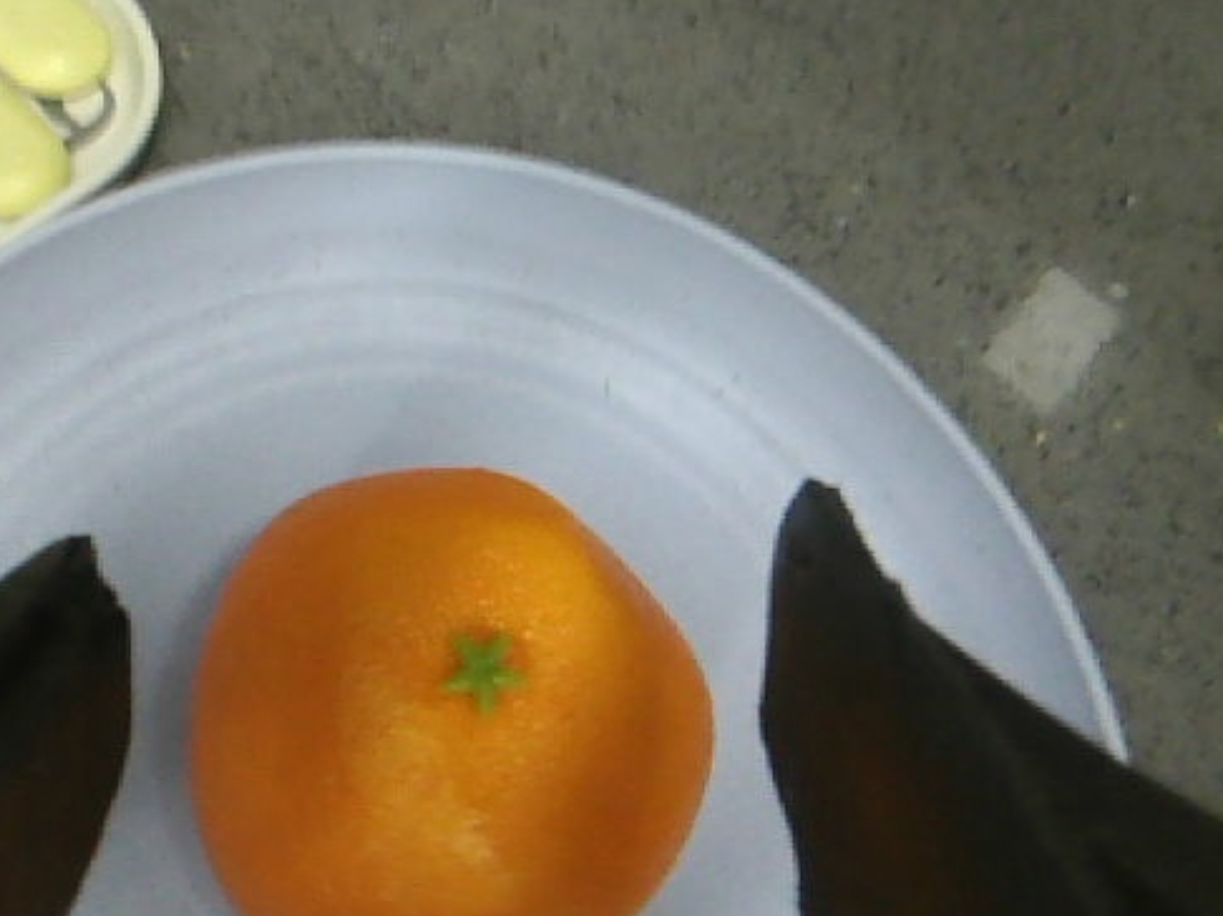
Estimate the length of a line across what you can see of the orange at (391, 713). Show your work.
Real span ≈ 7.3 cm
Edge pixels: (205, 645), (694, 825)
Span in the image = √((694 − 205)² + (825 − 645)²) = 521 px
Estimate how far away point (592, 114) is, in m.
0.276
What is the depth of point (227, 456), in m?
0.223
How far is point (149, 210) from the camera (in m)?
0.210
